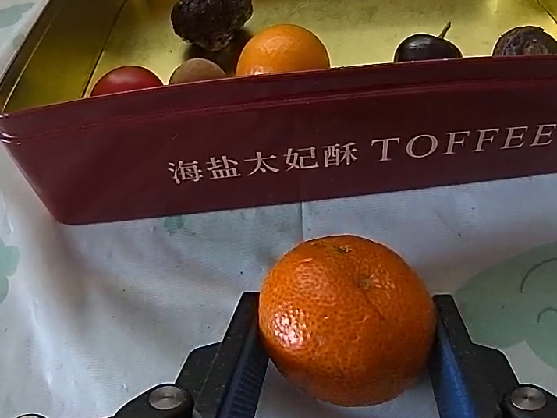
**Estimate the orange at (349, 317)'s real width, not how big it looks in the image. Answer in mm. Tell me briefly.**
The span of the orange at (349, 317) from edge to edge is 40 millimetres.

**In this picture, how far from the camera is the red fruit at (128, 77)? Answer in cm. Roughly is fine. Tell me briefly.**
Relative to the camera, the red fruit at (128, 77) sits at a depth of 16 centimetres.

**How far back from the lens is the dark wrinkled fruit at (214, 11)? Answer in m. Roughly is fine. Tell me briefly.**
The dark wrinkled fruit at (214, 11) has a depth from the camera of 0.19 metres.

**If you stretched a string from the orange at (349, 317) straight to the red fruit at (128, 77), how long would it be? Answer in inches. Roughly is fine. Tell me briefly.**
Going straight from the orange at (349, 317) to the red fruit at (128, 77) covers 5 inches.

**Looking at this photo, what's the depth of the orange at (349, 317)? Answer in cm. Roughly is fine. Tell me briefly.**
The distance from the camera to the orange at (349, 317) is 9 centimetres.

